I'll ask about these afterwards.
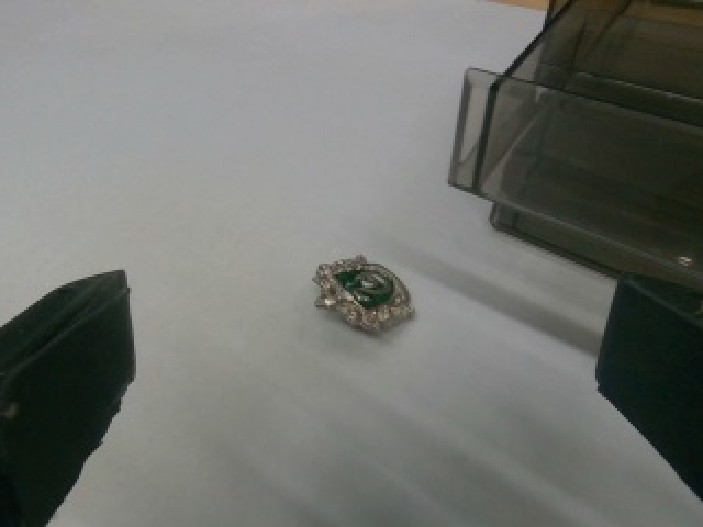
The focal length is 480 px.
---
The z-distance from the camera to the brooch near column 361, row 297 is 17.2 cm.
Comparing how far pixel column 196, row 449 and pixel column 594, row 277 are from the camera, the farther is pixel column 594, row 277.
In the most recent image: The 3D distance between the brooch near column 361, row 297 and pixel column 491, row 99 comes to 9.0 cm.
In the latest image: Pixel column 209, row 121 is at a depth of 26.6 cm.
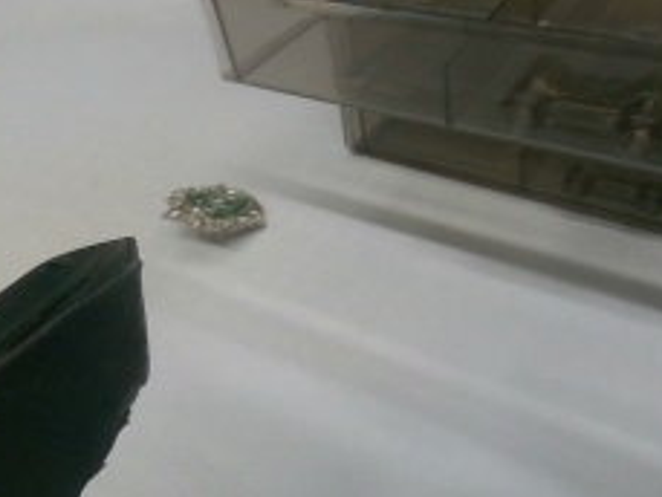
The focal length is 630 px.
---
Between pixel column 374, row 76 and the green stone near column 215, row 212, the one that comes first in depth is pixel column 374, row 76.
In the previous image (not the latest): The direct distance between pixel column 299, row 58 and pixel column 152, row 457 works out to 26.4 cm.
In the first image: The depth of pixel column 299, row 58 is 31.5 cm.
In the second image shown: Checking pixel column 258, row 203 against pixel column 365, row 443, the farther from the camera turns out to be pixel column 258, row 203.
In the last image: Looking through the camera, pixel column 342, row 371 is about 19.5 cm away.
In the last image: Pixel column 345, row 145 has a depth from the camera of 27.9 cm.
